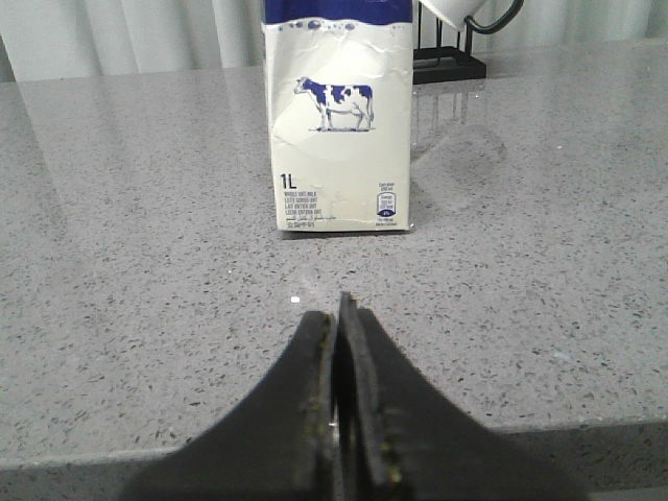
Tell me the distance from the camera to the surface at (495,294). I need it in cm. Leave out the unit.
23.5
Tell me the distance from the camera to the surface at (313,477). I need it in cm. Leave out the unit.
5.9
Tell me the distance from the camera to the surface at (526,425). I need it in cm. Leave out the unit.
17.3
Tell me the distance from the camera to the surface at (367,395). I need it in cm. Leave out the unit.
8.0
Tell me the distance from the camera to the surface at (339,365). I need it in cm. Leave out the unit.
11.1
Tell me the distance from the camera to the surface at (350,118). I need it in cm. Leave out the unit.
25.6
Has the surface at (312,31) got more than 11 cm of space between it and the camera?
yes
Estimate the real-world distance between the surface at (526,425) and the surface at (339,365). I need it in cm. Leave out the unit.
9.5
